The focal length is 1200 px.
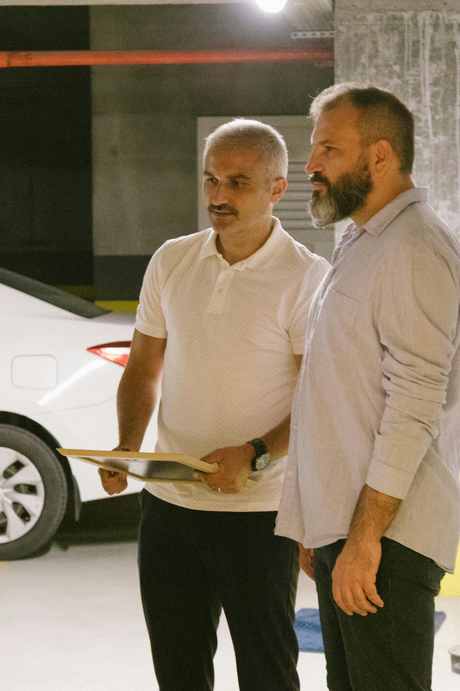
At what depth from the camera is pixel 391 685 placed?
2.33 meters

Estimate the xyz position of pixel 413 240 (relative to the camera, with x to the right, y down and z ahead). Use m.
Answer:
(0.36, -0.20, 2.35)

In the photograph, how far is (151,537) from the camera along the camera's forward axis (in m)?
2.91

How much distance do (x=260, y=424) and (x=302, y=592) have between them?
2943 mm

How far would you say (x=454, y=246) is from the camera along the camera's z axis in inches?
94.1

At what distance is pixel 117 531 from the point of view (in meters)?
6.61

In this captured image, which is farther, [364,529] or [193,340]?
[193,340]

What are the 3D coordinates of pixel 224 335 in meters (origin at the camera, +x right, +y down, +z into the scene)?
(-0.01, -0.02, 2.87)

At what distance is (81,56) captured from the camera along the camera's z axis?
957 centimetres

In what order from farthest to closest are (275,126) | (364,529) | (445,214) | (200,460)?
(275,126) → (445,214) → (200,460) → (364,529)

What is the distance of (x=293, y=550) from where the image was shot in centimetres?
288

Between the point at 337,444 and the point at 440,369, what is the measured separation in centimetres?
26

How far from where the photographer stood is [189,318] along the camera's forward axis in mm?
2926

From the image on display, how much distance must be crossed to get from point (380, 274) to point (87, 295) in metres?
8.70

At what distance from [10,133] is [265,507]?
8714 mm

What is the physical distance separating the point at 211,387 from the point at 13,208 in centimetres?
856

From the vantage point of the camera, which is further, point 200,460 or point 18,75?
point 18,75

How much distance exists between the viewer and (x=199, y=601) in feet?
9.61

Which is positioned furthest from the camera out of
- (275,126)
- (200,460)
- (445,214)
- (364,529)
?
(275,126)

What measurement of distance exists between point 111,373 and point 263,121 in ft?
17.1

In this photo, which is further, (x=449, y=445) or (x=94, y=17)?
(x=94, y=17)

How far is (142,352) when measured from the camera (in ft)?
10.2

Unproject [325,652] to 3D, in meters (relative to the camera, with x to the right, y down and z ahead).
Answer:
(0.21, 0.67, 2.59)
